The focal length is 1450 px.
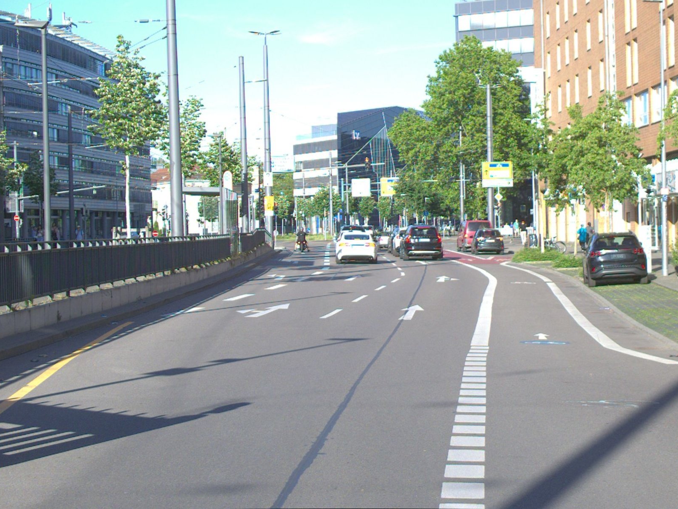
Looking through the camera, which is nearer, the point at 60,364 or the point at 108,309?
the point at 60,364

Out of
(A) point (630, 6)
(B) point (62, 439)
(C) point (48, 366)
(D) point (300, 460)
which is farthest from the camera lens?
(A) point (630, 6)

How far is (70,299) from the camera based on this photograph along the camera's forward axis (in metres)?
24.2

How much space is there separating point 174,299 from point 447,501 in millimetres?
23914

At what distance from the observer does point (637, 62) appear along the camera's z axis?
76.0m

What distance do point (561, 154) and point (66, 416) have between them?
56.4 m

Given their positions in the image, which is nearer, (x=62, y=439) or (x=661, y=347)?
(x=62, y=439)

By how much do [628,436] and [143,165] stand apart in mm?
25842

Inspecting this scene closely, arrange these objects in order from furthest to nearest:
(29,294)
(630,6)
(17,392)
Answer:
(630,6) > (29,294) > (17,392)

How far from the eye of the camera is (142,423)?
1185cm

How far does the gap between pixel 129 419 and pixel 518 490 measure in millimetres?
4342

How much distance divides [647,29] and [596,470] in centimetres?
6671

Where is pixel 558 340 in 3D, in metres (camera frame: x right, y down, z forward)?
(3.37, 1.31, 22.31)

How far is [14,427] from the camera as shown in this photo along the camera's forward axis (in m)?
11.5

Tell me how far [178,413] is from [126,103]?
79.5 ft

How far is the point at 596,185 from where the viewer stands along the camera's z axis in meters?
57.9

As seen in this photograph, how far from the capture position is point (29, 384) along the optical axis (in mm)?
14977

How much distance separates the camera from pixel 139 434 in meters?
11.3

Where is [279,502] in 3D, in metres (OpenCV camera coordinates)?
(-0.35, 1.43, 8.47)

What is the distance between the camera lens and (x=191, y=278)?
124ft

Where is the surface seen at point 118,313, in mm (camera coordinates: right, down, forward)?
(-4024, 1076, 26544)

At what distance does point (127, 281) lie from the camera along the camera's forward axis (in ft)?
96.3

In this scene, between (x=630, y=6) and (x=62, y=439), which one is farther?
(x=630, y=6)
